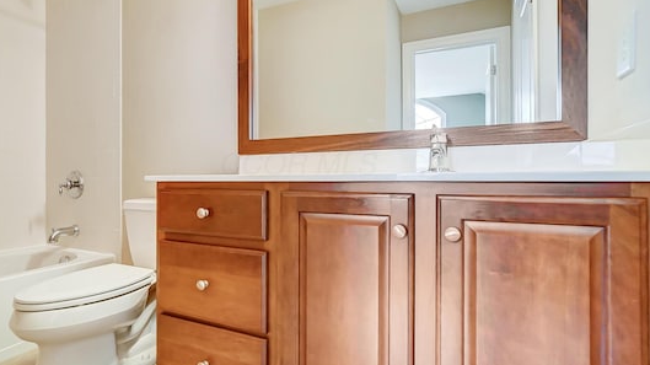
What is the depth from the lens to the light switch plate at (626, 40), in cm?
79.6
